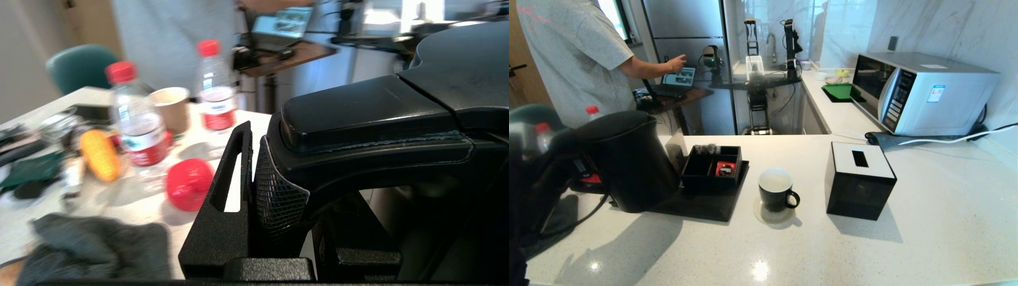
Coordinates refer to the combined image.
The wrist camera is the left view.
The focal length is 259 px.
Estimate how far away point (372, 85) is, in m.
0.082
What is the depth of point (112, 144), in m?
0.503
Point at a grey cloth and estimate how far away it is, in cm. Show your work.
Pixel: (99, 246)
Edge pixels: (33, 250), (169, 243)
Span in the image = √((169 − 33)² + (250 − 243)²) = 136 px
True span ≈ 16.3 cm
Depth = focal length × true span / span in the image = 259 × 16.3 / 136 = 31.0 cm
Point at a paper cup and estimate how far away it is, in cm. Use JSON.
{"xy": [171, 107], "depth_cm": 51.1}
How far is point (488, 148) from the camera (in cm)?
6.1
